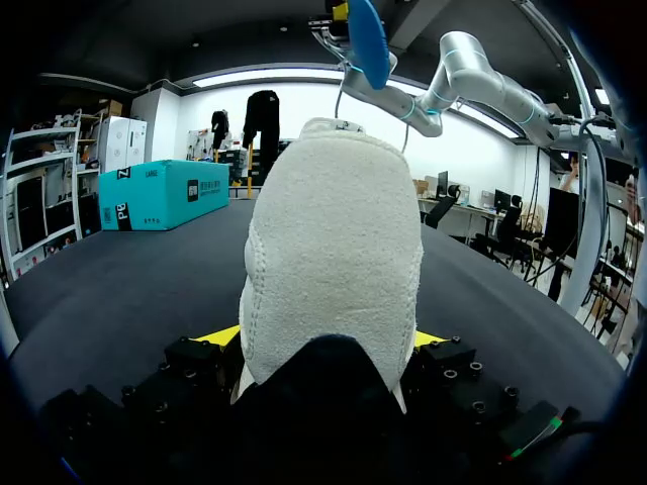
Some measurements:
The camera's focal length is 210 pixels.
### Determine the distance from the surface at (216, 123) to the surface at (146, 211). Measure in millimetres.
Estimated: 2498 mm.

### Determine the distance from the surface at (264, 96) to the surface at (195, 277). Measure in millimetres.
Estimated: 2370 mm.

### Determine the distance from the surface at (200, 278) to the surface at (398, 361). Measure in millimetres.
Estimated: 221 mm.

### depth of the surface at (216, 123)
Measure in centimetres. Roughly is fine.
Around 214 cm.

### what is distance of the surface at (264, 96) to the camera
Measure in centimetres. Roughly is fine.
Approximately 183 cm.

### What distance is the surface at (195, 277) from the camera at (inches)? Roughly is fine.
It's 8 in away.

